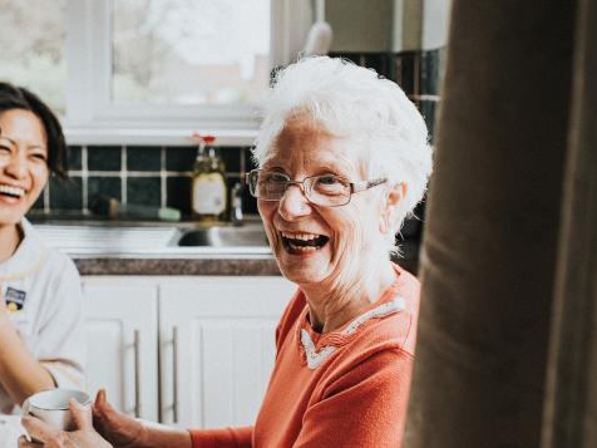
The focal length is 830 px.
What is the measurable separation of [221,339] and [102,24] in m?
1.36

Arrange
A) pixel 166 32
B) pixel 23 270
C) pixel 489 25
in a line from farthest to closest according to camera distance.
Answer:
pixel 166 32 > pixel 23 270 > pixel 489 25

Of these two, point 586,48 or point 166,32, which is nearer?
point 586,48

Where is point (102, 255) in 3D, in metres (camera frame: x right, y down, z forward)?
(-0.53, 0.09, 2.25)

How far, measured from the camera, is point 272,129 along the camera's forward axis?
115 cm

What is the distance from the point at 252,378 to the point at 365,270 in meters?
1.25

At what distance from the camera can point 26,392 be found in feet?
5.14

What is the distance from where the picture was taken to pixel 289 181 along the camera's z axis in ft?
3.73

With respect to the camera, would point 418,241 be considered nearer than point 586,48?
No

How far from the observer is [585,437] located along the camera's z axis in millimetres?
224

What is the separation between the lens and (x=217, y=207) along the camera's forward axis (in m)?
2.84

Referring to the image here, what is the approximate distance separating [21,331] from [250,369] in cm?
80

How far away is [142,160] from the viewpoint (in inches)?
116

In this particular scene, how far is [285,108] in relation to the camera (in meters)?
1.11

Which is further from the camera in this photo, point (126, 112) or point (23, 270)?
point (126, 112)

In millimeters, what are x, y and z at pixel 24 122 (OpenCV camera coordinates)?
(-575, -213, 1733)

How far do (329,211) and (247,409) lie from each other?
4.38 feet

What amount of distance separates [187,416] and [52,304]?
749 millimetres

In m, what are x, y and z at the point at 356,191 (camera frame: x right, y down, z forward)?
(0.08, -0.04, 1.12)

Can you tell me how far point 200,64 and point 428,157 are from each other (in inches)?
79.7

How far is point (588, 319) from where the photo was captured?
22cm

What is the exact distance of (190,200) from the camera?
2.98 m

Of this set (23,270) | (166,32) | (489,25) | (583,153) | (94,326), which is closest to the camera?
(583,153)
